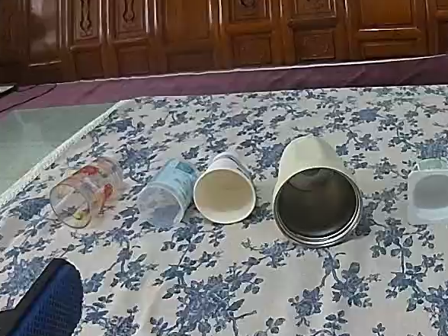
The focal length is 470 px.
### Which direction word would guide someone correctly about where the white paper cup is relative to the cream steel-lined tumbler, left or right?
left

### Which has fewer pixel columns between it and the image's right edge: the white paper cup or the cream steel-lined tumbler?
the cream steel-lined tumbler

